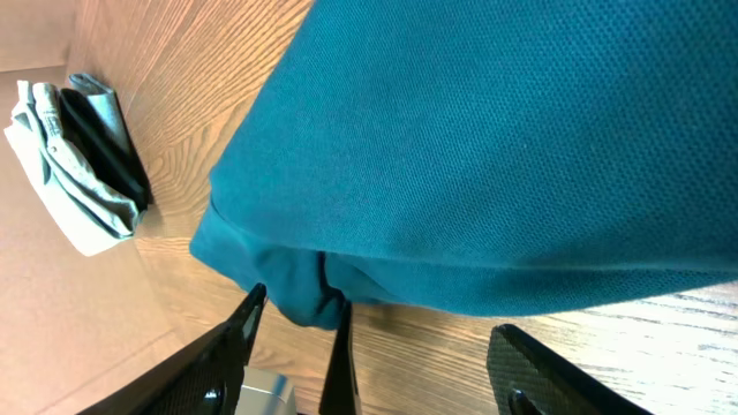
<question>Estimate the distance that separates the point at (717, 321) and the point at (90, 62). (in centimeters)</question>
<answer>80.8 cm</answer>
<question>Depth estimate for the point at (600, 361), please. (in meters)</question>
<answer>0.174 m</answer>
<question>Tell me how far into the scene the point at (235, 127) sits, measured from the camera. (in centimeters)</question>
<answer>34.0 cm</answer>
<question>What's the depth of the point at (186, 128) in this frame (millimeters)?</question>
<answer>422 mm</answer>
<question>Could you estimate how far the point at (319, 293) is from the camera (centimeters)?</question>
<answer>24.6 cm</answer>
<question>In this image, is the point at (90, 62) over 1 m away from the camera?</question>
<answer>No</answer>
